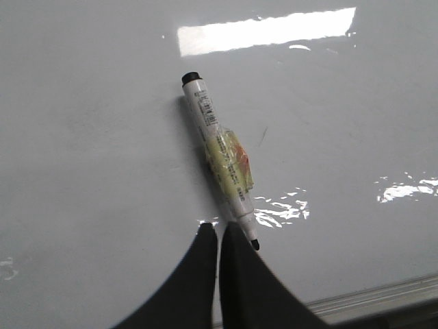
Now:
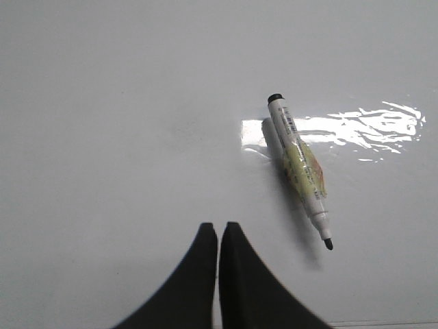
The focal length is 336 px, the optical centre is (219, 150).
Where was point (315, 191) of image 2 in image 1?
[240, 191]
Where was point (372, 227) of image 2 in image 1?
[298, 210]
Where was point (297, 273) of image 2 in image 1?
hidden
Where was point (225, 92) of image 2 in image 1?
[129, 65]
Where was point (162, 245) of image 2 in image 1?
[77, 265]
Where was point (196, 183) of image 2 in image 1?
[107, 189]
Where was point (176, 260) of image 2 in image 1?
[96, 279]
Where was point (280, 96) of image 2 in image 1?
[197, 76]
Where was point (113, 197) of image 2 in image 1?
[7, 219]
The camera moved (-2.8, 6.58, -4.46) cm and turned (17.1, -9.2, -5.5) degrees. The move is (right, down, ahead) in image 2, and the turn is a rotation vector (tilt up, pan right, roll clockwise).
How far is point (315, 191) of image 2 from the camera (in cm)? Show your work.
In image 1: (240, 191)
Lens distortion: small
With the camera's turn undone = (240, 191) rotated by (-17.1, 9.2, 5.5) degrees = (290, 307)
Parallax in y = 307 - 191 = 116 px
Pixels from centre = 307 - 150 = 157 px
Depth = (focal length * move down - pixels from centre * move ahead) / parallax = (336 * 6.58 - 157 * (-4.46)) / 116 = (2210.88 - (-700.22)) / 116 = 2911.1 / 116 = 25.1 cm
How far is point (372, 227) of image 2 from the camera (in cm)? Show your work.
In image 1: (298, 210)
Lens distortion: small
With the camera's turn undone = (298, 210) rotated by (-17.1, 9.2, 5.5) degrees = (358, 342)
Parallax in y = 342 - 227 = 115 px
Pixels from centre = 342 - 150 = 192 px
Depth = (focal length * move down - pixels from centre * move ahead) / parallax = (336 * 6.58 - 192 * (-4.46)) / 115 = (2210.88 - (-856.32)) / 115 = 3067.2 / 115 = 26.7 cm
